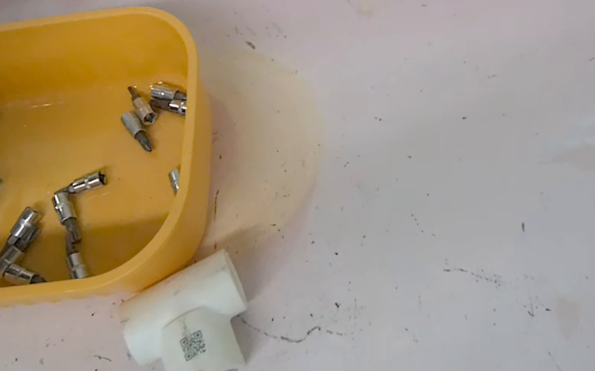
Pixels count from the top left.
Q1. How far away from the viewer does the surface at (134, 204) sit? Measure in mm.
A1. 345 mm.

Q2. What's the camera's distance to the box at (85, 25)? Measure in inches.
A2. 13.1 in.

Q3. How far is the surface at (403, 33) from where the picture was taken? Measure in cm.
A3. 35.7 cm.

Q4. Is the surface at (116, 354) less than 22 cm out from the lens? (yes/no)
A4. No.

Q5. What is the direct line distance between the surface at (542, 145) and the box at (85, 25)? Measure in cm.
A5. 29.7 cm.

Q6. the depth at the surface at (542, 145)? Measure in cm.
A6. 31.0 cm.

